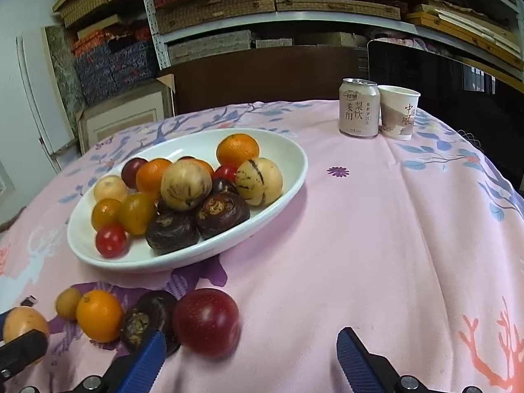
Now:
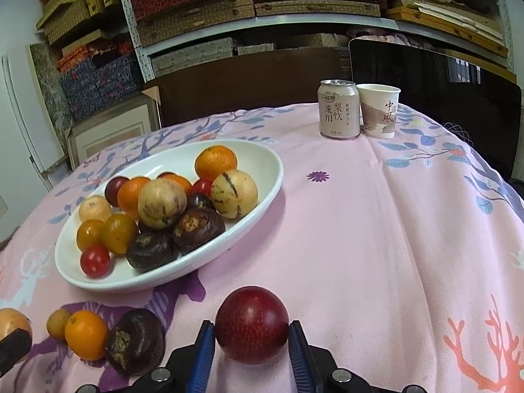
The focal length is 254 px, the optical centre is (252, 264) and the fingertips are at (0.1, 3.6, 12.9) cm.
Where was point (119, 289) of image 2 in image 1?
[136, 269]
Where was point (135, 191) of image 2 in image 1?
[155, 173]
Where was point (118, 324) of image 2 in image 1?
[136, 305]
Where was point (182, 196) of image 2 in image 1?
[207, 178]
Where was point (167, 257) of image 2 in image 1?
[189, 239]
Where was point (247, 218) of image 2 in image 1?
[273, 206]
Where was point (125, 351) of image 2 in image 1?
[143, 334]
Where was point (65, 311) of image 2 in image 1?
[75, 290]
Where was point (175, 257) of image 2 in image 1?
[196, 241]
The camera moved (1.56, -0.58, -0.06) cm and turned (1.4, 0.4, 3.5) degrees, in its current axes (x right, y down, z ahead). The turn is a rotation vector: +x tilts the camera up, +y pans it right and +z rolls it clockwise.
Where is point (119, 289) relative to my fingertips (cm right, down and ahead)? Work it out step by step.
Same point in image 1: (136, 269)
Lens distortion: too large to triangulate
Estimated depth ≈ 15.5 cm
Right of the camera ≈ -9.0 cm
Down from the camera ≈ 1.7 cm
Offset = (right, down, depth) - fingertips = (-9.0, 1.7, 15.5) - (0.1, 3.6, 12.9) = (-9.1, -1.9, 2.6) cm
Between the fingers? no
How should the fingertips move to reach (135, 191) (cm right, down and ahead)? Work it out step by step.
Same point in image 1: (155, 173)
Lens distortion: too large to triangulate
Estimated depth ≈ 23.2 cm
Right of the camera ≈ -11.9 cm
Down from the camera ≈ -7.4 cm
Offset = (right, down, depth) - fingertips = (-11.9, -7.4, 23.2) - (0.1, 3.6, 12.9) = (-12.0, -11.0, 10.3) cm
Between the fingers? no
